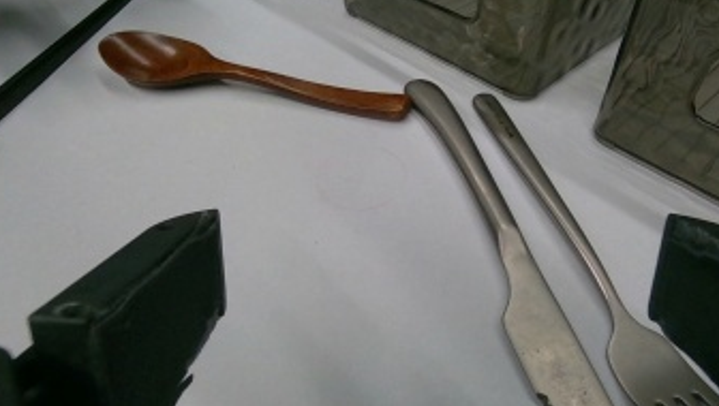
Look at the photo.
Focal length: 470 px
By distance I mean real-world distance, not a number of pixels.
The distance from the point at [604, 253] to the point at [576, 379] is 52 millimetres.
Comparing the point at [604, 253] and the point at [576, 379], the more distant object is the point at [604, 253].
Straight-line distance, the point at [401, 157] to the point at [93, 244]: 134 millimetres.
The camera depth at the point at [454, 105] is 231 millimetres.
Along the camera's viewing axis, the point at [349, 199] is 197 millimetres out.
